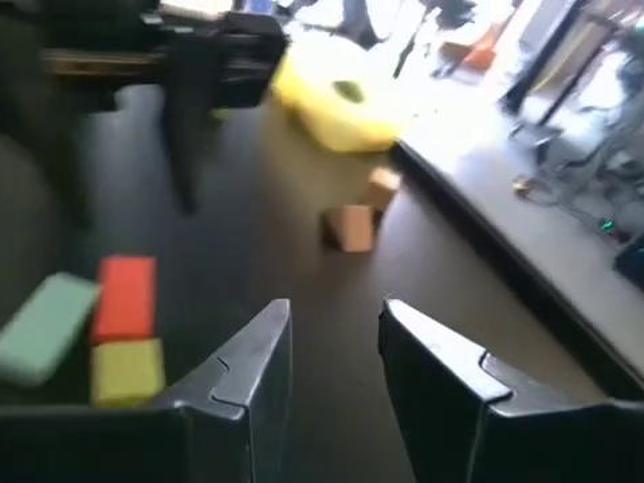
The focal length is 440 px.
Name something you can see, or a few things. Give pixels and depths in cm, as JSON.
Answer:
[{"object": "mint block", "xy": [39, 329], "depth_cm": 22.9}, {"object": "yellow block", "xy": [128, 369], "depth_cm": 21.7}, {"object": "red block", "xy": [125, 295], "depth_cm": 26.3}]

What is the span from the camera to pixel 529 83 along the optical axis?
3996 millimetres

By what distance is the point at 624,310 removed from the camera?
90.07 inches

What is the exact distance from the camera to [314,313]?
1.096ft

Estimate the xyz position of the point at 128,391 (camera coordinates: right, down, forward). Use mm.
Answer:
(-95, 73, 208)

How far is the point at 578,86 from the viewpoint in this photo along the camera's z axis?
12.223 feet

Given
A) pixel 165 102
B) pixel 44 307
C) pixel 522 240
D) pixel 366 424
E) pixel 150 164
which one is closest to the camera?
pixel 165 102

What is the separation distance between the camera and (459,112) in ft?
12.108

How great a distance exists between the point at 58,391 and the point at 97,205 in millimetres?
156

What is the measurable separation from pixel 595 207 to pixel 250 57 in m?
3.526

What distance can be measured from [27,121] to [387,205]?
0.352 metres

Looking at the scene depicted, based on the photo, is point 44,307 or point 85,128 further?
point 85,128

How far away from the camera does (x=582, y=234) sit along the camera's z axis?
110.06 inches

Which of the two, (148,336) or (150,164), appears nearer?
(148,336)

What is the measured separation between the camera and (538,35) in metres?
3.952

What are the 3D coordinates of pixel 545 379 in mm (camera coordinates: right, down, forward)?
(186, 115, 373)

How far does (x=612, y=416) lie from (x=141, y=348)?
230 millimetres

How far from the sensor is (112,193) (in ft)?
1.143
